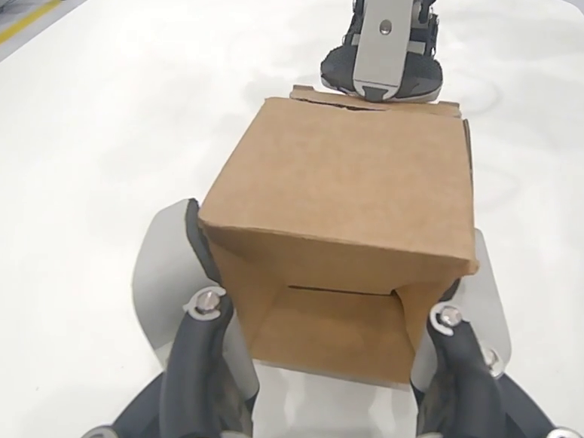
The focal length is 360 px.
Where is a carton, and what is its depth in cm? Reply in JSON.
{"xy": [356, 181], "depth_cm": 11.8}
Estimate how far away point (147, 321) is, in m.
0.10
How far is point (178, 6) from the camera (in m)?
0.39
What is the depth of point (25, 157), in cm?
23.3
